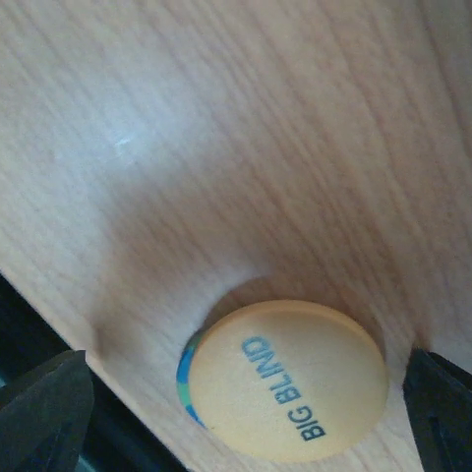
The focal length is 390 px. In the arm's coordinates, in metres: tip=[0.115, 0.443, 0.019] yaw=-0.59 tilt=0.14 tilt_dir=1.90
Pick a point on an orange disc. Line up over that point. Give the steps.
Orange disc: at (289, 379)
Where the gripper would land: (249, 371)
Error right in the image ≈ 0.009 m
Error up in the image ≈ 0.000 m
Image right, in the arm's axes = (cos(yaw), sin(yaw)) = (cos(-0.59), sin(-0.59)) = (0.831, -0.556)
Image up, in the arm's axes = (-sin(yaw), cos(yaw)) = (0.556, 0.831)
Move = error right × image right + error up × image up = 0.009 × (0.831, -0.556) + 0.000 × (0.556, 0.831) = (0.007, -0.005) m
Target = tip + move = (0.115, 0.443) + (0.007, -0.005) = (0.122, 0.438) m
Distance to move = √(0.007² + (-0.005)²) = 0.009 m
Already lined up (within 0.02 m)? 0.009 < 0.02, so yes
